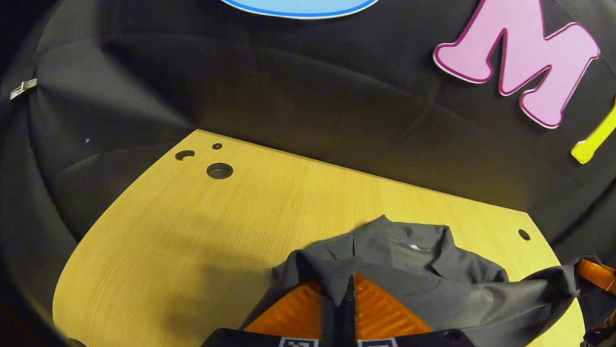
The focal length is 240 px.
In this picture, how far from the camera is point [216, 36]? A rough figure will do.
33 cm
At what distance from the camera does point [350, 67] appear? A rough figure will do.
35 cm
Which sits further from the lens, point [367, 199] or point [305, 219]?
Point [367, 199]
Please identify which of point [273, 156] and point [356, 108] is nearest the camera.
Point [356, 108]
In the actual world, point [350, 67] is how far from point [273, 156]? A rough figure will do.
28 cm
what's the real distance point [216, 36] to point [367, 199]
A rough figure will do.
47 cm
